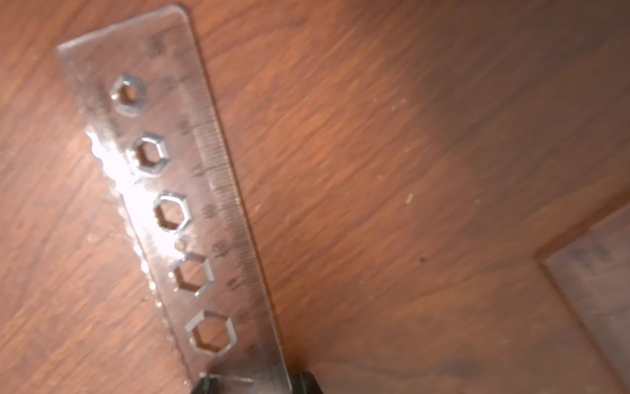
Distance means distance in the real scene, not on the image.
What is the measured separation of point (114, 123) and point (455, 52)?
3.17 inches

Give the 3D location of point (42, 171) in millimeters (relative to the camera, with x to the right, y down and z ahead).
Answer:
(-70, -6, 72)

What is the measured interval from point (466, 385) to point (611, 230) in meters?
0.053

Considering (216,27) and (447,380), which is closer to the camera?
(216,27)

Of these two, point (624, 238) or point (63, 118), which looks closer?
point (63, 118)

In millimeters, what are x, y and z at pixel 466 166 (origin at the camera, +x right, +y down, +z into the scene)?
(35, -7, 85)

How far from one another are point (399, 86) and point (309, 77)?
0.021m

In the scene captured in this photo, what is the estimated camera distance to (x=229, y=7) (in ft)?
0.231

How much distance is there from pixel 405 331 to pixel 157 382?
0.249 feet

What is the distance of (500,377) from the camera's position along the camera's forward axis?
10.0cm

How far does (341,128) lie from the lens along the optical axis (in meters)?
0.079

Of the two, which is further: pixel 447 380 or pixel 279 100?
pixel 447 380

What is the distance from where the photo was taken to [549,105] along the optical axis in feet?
0.274

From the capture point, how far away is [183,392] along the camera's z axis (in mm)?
91

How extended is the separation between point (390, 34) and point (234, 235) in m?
0.057

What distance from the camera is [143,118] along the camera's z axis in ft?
0.238

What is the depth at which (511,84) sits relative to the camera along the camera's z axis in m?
0.081

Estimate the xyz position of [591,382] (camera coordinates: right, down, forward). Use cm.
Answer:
(7.8, 5.0, 10.3)

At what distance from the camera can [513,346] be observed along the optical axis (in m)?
0.098

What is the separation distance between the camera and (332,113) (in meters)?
0.078
